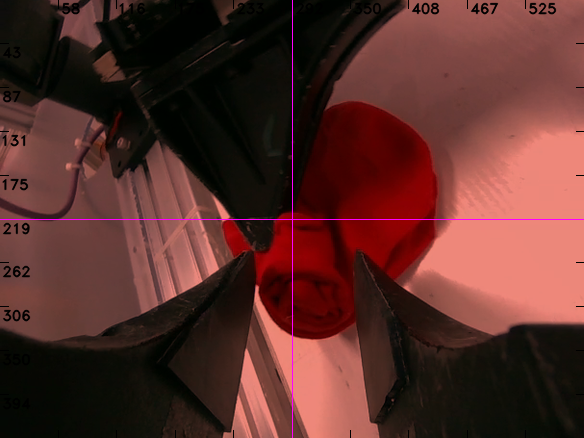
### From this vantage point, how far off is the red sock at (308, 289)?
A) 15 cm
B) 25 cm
A) 15 cm

